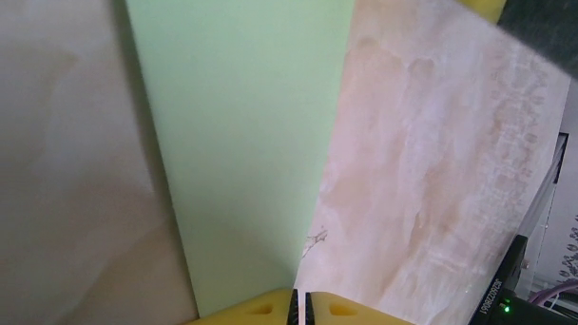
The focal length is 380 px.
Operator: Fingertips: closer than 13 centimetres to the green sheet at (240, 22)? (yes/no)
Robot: Yes
